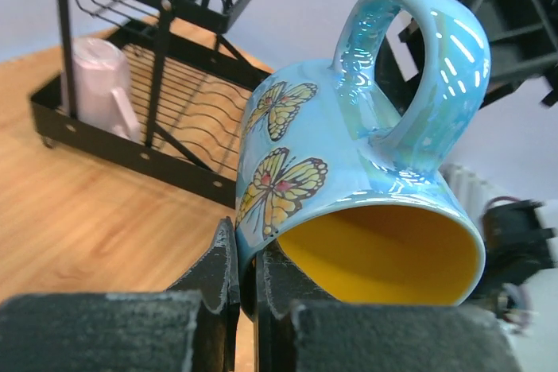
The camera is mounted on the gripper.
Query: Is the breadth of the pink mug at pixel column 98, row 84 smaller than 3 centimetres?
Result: No.
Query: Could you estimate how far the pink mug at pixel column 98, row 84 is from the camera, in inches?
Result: About 15.2 inches.
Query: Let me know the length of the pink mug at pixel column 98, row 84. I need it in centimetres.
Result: It's about 10.8 centimetres long.
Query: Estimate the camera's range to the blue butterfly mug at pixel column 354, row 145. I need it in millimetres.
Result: Maybe 108 millimetres.
